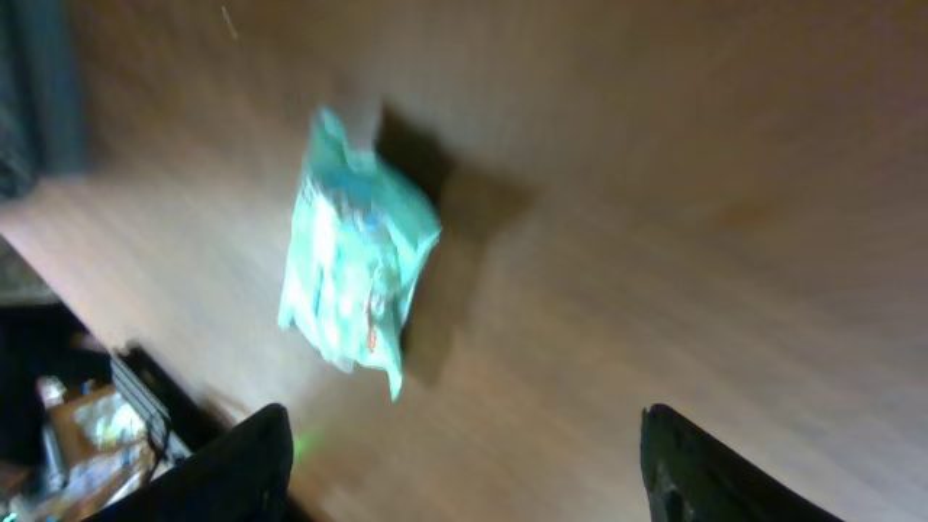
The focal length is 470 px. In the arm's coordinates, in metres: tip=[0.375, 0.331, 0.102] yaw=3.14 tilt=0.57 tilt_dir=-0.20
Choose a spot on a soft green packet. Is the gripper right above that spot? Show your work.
Soft green packet: at (366, 231)
Spot straight below the gripper: (609, 276)
Error right in the picture: about -0.091 m
Error up in the picture: about 0.013 m
Picture right, in the arm's axes = (cos(yaw), sin(yaw)) = (cos(3.14), sin(3.14)) = (-1.000, 0.002)
Picture up, in the arm's axes = (-sin(yaw), cos(yaw)) = (-0.002, -1.000)
Move = error right * picture right + error up * picture up = -0.091 * (-1.000, 0.002) + 0.013 * (-0.002, -1.000) = (0.091, -0.013) m
Target = tip + move = (0.375, 0.331) + (0.091, -0.013) = (0.466, 0.318) m
Distance to move = sqrt(0.091^2 + (-0.013)^2) = 0.092 m
Lined up (within 0.02 m)? 0.092 >= 0.02, so no
